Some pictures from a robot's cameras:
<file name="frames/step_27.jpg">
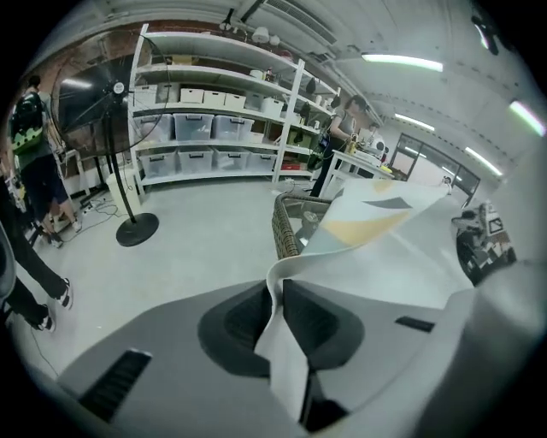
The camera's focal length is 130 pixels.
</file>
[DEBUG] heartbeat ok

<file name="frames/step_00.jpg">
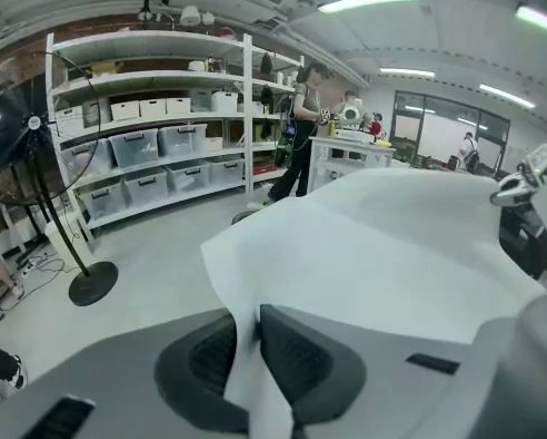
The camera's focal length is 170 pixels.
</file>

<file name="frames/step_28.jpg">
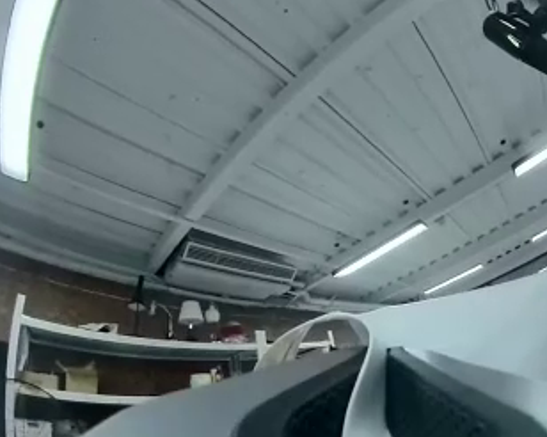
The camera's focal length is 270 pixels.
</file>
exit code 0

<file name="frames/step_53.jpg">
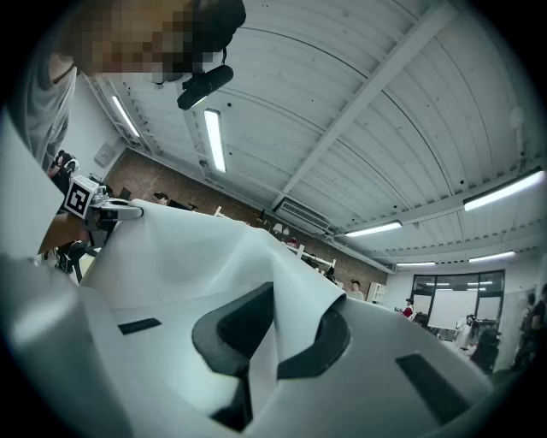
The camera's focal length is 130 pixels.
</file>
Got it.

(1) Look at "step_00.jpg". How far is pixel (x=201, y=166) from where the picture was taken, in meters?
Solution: It's about 1.684 m away.
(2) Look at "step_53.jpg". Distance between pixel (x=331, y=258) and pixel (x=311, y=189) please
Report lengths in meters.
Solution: About 2.412 m, straight-line.
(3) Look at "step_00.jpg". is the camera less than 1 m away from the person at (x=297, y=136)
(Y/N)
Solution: N
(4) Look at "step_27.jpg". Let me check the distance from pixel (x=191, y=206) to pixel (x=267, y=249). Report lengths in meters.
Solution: Estimated: 0.909 m.
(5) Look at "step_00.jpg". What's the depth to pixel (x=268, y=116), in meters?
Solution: Its depth is about 2.054 m.
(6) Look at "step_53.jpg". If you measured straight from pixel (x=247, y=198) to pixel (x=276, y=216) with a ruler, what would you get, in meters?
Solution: Close to 0.885 m.
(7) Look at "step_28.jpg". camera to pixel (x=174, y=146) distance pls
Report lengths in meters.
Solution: I'd estimate 1.920 m.
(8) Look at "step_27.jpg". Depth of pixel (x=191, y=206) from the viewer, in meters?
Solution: 1.202 m or so.
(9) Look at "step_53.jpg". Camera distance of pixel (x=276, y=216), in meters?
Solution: Estimated at 3.424 m.
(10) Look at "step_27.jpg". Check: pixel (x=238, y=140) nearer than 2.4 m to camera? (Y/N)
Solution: Y
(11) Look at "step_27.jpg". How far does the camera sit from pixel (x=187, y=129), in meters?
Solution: About 1.037 m.
